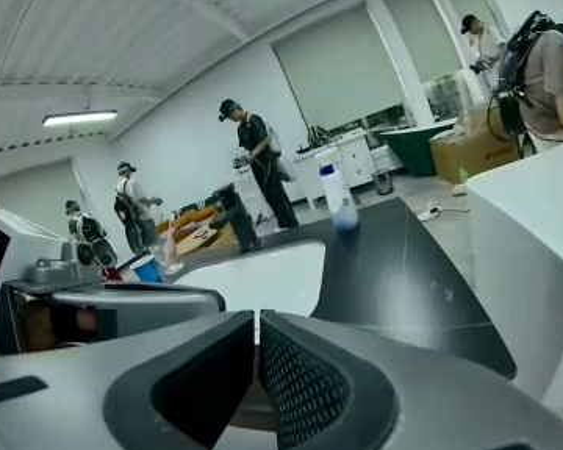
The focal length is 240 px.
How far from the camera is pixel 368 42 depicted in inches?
111.02

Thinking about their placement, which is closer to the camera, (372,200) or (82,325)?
(82,325)

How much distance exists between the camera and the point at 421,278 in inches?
11.11

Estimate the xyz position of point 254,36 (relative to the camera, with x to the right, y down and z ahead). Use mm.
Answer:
(-353, -2775, 2835)

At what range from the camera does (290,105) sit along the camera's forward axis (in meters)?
3.341

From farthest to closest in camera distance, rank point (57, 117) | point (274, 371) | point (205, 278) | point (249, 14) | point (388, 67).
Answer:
point (388, 67)
point (249, 14)
point (57, 117)
point (205, 278)
point (274, 371)

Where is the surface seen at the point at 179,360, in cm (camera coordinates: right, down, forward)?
(-2.9, 4.1, 6.2)

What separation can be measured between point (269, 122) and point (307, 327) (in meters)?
3.791

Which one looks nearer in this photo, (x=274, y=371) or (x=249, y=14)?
(x=274, y=371)

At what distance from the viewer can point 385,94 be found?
311.4 cm

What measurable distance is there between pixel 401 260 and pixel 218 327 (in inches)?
12.52

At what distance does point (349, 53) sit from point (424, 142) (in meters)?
1.780

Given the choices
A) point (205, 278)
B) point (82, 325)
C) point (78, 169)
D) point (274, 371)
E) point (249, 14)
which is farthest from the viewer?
point (78, 169)

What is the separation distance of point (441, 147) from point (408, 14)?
220.5 centimetres

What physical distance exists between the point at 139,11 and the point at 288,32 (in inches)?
85.14

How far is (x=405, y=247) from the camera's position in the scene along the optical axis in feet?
1.181

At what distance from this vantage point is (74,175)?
3.659 meters

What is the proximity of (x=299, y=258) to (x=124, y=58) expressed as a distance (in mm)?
3440

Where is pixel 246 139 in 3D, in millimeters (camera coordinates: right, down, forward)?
(-401, -990, 2605)

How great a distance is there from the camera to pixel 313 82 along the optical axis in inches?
126.66

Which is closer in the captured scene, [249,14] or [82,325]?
[82,325]

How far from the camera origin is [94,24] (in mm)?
1387

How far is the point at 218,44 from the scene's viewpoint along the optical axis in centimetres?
296.8
